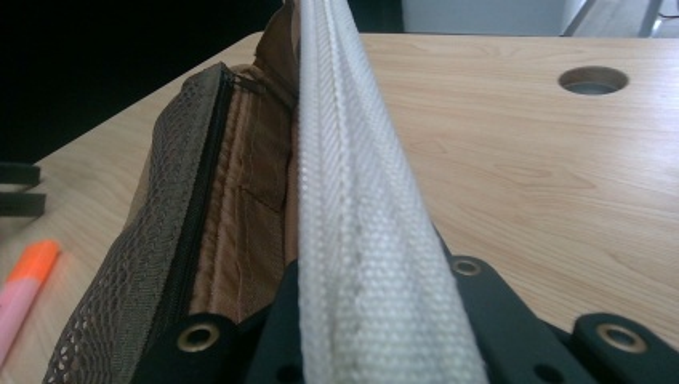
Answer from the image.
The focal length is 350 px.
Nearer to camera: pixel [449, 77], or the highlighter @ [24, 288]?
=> highlighter @ [24, 288]
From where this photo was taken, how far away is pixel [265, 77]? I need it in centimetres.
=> 20.1
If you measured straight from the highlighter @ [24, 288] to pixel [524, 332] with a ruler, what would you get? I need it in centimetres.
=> 33.7
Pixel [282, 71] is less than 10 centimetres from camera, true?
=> No.
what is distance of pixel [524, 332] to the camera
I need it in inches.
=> 2.3
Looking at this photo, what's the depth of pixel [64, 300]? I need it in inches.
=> 10.2
